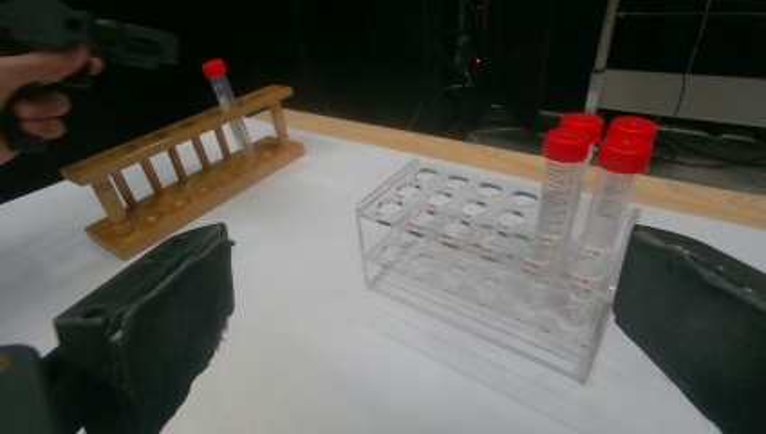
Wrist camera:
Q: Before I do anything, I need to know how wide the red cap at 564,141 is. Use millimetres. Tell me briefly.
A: 21 mm, roughly.
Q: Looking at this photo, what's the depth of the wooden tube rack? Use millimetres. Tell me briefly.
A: 378 mm.
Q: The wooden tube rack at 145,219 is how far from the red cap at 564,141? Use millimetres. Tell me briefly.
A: I get 371 mm.
